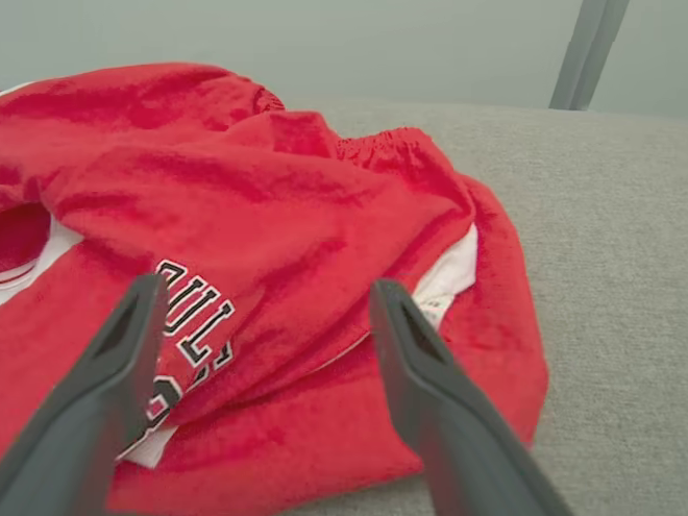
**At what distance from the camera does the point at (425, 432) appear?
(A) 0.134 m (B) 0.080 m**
B

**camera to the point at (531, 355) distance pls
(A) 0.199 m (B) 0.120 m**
A

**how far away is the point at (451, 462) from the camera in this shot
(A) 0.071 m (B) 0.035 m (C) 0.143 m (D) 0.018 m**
A

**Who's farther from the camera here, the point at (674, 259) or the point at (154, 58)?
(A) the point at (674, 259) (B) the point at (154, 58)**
B

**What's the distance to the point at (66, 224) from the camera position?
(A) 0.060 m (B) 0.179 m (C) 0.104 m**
B

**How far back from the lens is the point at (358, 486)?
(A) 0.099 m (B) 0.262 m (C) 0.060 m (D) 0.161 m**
D

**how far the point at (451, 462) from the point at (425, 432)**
0.009 m.

